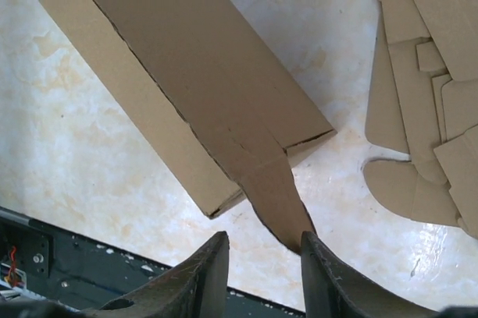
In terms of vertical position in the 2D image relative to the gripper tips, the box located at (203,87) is further up.
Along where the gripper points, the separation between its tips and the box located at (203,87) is 67 mm.
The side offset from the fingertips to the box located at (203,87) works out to 31 mm left.
